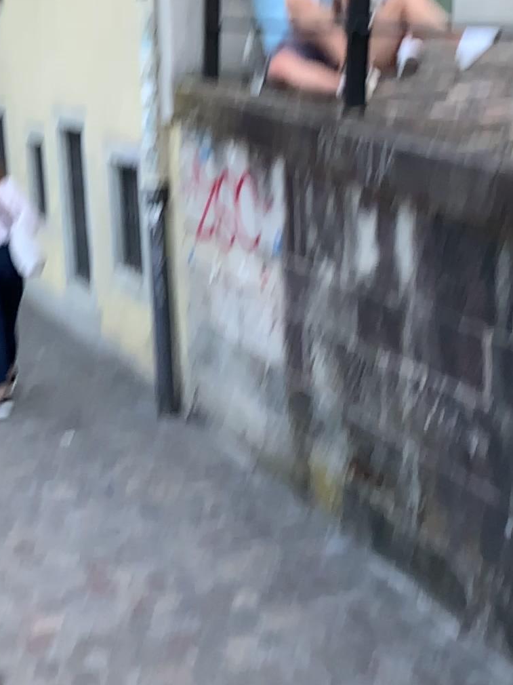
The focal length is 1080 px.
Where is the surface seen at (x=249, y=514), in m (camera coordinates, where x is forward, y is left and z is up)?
(4.67, 0.03, -0.74)

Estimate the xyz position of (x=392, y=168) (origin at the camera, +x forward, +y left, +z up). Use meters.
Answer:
(3.39, -0.43, 0.55)

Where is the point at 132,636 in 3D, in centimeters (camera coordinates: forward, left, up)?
(360, 41, -97)

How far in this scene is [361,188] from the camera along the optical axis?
3642 mm

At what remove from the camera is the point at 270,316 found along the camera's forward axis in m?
4.72

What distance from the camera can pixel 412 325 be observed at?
3522 millimetres

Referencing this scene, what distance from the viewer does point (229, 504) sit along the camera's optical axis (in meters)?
4.81

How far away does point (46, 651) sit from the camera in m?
3.53

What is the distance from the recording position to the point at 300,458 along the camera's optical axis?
456cm

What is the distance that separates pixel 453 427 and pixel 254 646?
0.94 meters

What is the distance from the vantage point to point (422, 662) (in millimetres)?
3289

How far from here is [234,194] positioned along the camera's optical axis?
4.95m

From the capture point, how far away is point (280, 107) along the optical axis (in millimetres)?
4294
